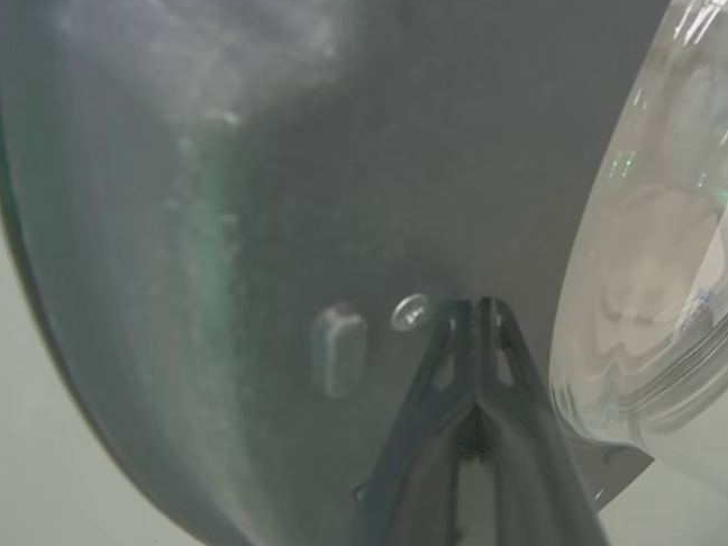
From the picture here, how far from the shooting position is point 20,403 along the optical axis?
665mm

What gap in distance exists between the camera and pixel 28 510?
0.58 m

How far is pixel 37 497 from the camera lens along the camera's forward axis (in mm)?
588

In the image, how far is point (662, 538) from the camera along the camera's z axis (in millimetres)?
470

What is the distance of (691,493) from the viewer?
19.23 inches
